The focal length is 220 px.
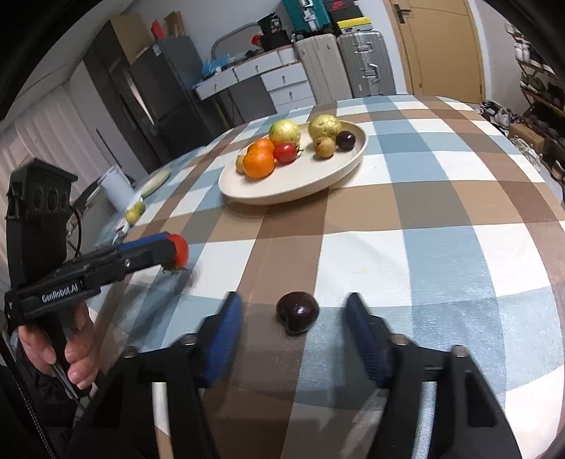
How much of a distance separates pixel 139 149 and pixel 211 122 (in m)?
1.280

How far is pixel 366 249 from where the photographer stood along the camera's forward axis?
15.7cm

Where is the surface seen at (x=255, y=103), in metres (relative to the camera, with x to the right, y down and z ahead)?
(-0.404, -1.514, 1.958)

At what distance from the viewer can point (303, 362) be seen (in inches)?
4.64

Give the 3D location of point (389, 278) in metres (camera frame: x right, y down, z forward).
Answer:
(0.065, 0.023, 0.135)

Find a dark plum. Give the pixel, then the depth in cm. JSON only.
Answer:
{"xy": [297, 312], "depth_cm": 12.0}

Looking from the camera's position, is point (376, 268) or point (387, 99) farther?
point (387, 99)

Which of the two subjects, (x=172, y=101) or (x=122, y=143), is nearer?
(x=172, y=101)

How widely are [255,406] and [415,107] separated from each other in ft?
1.697

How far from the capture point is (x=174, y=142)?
199.0 cm

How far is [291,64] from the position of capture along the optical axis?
125.4cm

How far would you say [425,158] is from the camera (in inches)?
8.11

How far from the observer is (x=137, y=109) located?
168.0cm

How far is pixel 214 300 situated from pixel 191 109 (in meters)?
2.170

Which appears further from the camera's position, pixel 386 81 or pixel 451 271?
pixel 386 81

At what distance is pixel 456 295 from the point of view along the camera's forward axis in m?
0.108

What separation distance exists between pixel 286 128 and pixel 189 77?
211.2 cm

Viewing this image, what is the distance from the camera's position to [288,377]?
4.48 inches
